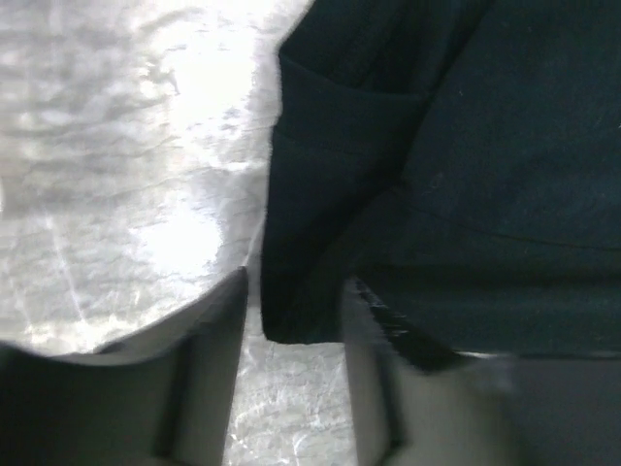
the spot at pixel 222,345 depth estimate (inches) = 3.9
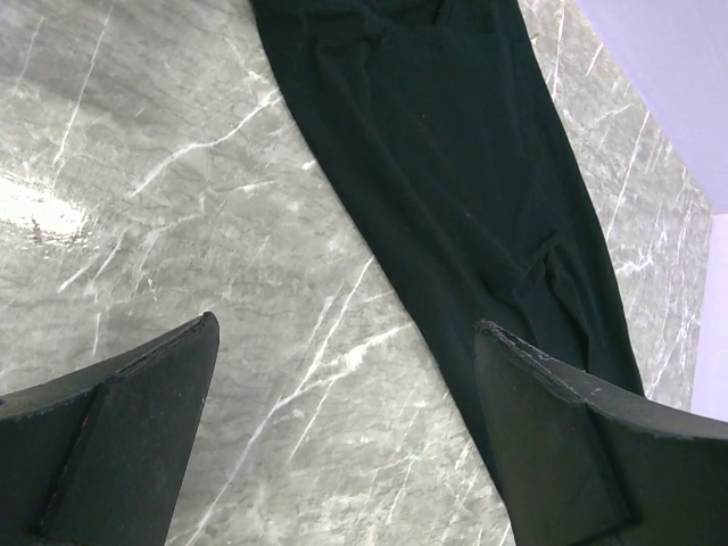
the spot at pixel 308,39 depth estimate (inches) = 11.0
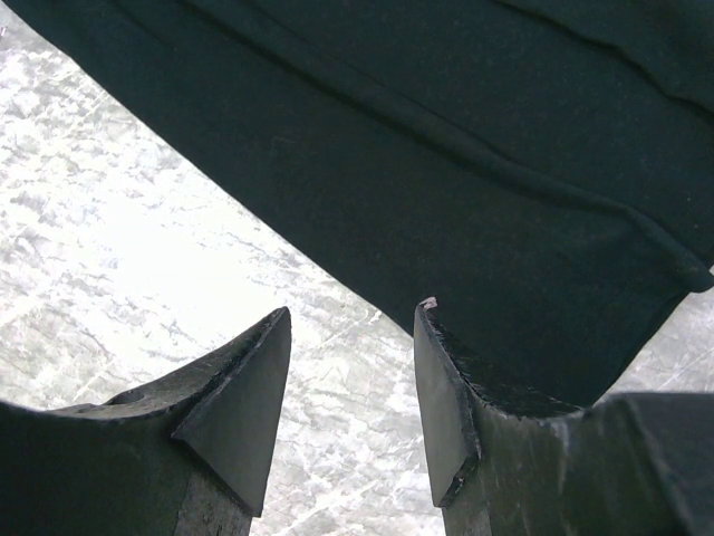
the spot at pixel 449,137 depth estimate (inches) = 10.1
